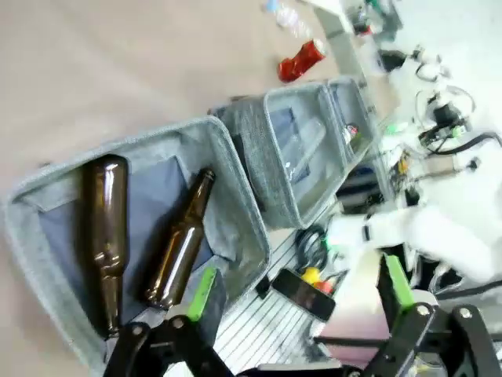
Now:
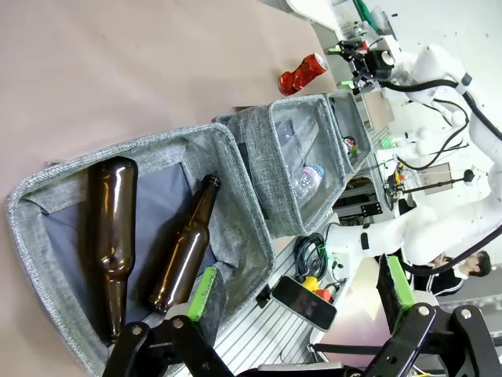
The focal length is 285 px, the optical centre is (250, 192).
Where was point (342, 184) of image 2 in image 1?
[343, 174]
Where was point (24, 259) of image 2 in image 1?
[20, 258]
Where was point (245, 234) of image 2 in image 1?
[242, 227]
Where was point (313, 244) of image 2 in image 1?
[314, 235]
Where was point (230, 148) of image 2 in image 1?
[224, 141]
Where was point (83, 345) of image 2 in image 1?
[80, 339]
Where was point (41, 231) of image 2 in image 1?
[37, 229]
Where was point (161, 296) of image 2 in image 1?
[158, 291]
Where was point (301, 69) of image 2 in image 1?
[300, 56]
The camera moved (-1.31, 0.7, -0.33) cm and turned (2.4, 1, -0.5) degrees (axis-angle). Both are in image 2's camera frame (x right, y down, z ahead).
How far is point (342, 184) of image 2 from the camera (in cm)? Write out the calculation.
Same point in image 1: (343, 174)
Lens distortion: small
Without the rotation = (343, 174) rotated by (-2.4, -1, 0.5) degrees = (337, 187)
Parallax in x = 337 − 342 = -5 px, too small to triangulate
Depth ≈ 63.8 cm
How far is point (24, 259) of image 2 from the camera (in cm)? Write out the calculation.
Same point in image 1: (20, 258)
Lens distortion: too large to triangulate
Depth ≈ 15.5 cm
